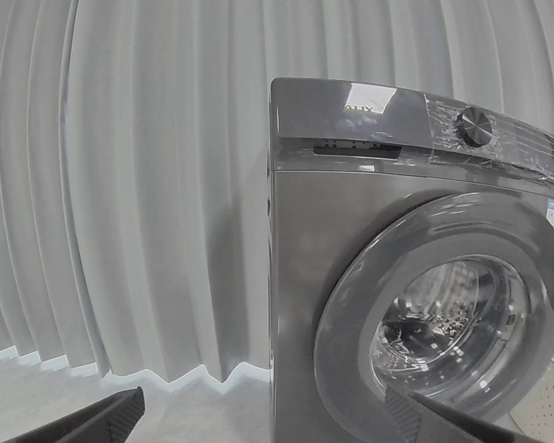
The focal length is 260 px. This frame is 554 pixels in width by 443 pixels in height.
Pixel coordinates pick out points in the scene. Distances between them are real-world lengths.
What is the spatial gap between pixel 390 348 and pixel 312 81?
499 millimetres

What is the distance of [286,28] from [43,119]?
2.840ft

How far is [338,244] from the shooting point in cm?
35.3

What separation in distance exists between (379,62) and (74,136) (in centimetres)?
101.4

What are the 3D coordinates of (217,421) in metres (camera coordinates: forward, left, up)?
(0.654, 0.187, -0.632)

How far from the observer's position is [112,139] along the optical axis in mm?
714

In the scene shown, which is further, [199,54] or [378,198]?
[199,54]

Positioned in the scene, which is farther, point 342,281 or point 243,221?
point 243,221

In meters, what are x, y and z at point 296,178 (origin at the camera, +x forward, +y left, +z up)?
(0.338, -0.025, 0.056)

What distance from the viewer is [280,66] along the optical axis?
2.440 feet

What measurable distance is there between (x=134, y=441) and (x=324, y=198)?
861 millimetres

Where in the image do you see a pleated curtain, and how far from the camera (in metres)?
(82, 131), 0.683 metres

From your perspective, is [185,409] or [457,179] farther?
[185,409]

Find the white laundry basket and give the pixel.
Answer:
(551, 377)

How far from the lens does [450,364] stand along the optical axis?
43.9cm

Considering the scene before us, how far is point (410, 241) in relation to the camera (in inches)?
12.96

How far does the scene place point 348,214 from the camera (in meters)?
0.347

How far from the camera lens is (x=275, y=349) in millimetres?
375

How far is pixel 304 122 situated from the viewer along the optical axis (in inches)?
12.68
